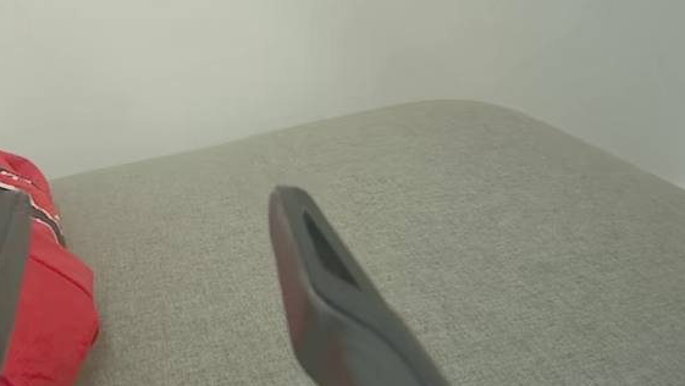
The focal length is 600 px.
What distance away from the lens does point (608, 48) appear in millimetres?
741

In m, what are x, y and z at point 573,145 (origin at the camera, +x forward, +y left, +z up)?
(0.455, -0.150, 0.032)

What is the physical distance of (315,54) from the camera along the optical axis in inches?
24.61

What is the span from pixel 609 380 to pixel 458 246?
95mm

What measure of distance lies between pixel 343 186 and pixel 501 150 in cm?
11.5

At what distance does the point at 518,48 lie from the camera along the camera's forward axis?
70.5 centimetres

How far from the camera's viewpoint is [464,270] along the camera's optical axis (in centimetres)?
31.0

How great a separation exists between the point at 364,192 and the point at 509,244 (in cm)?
8.8

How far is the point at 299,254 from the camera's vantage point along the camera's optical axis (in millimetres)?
93

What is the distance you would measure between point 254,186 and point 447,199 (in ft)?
0.376

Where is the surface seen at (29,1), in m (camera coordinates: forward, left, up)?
(0.497, 0.281, 0.179)

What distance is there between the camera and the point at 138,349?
248 mm

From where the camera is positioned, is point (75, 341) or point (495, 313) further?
point (495, 313)

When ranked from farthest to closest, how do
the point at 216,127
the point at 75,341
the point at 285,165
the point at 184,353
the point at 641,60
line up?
the point at 641,60, the point at 216,127, the point at 285,165, the point at 184,353, the point at 75,341

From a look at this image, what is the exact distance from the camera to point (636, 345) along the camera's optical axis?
0.887ft

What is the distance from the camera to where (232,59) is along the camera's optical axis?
1.948 ft

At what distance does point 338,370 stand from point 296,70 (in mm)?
565

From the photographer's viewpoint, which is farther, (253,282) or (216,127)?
(216,127)

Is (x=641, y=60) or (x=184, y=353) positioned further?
(x=641, y=60)

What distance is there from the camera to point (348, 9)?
2.031 feet

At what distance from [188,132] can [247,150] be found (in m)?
0.190

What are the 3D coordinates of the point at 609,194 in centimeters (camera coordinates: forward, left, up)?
(38.5, -14.6, -0.1)

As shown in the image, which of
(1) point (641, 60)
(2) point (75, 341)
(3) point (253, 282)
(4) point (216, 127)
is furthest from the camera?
(1) point (641, 60)
